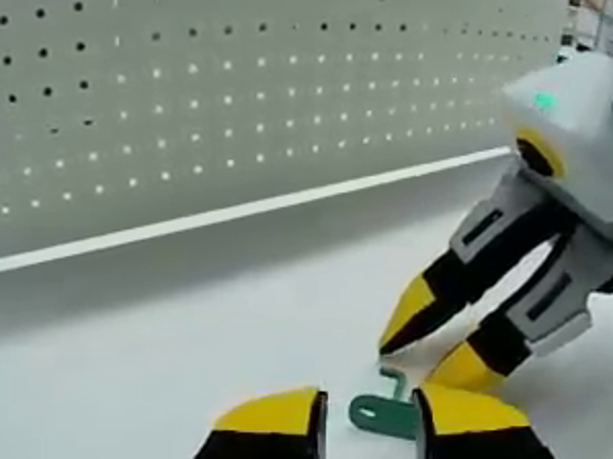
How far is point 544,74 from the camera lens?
0.481 ft

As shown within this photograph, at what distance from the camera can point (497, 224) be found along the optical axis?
0.208m

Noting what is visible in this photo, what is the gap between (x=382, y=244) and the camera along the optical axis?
0.336 meters

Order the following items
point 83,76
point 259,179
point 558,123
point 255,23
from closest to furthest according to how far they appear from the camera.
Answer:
point 558,123, point 83,76, point 255,23, point 259,179

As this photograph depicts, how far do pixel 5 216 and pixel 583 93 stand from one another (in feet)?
1.156

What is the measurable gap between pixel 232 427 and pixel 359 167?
335 millimetres

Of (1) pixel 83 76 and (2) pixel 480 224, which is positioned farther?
(1) pixel 83 76

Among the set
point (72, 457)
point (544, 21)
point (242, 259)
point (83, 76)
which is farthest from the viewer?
point (544, 21)

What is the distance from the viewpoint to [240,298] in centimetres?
28.3

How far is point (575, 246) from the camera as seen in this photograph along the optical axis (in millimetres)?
170

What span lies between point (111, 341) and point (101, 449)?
75 mm

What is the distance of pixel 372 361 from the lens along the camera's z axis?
0.241 meters

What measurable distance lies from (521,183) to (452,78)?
0.227 metres

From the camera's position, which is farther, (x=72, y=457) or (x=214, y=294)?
(x=214, y=294)

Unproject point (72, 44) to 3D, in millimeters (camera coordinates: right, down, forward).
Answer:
(-153, -111, 229)

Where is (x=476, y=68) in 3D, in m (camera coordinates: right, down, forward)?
(0.174, -0.165, 0.400)

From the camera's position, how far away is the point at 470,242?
0.709 ft

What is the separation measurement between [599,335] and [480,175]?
241 mm

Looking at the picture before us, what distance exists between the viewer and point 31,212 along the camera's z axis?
27.3 centimetres

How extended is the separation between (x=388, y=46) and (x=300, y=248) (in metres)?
0.184

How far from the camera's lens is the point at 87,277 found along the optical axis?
287mm

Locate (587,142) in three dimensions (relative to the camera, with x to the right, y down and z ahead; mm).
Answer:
(97, -29, 126)

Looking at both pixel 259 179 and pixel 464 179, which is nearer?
pixel 259 179
